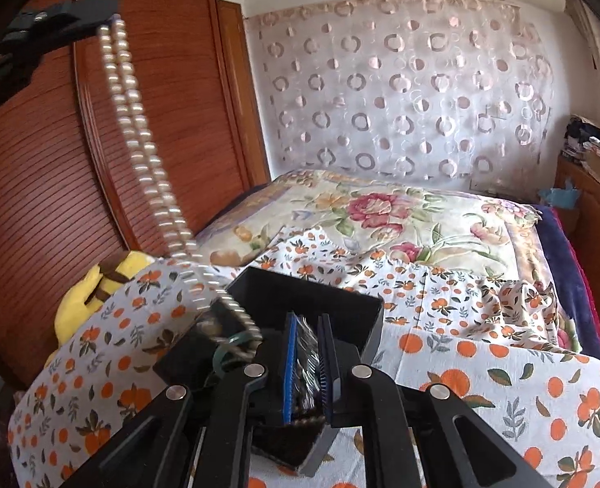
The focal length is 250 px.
Out of pixel (306, 244) and pixel (222, 305), the one further from the camera is pixel (306, 244).
The scene depth at pixel (281, 124) is 2033mm.
In camera coordinates, pixel (348, 406) has a depth of 64mm.
In this image, the depth of pixel (372, 304) is roughly 169mm.
The 3D distance between pixel (306, 244) and pixel (222, 305) comes to 612mm.
The estimated depth of pixel (343, 176) from the camera is 1321mm.
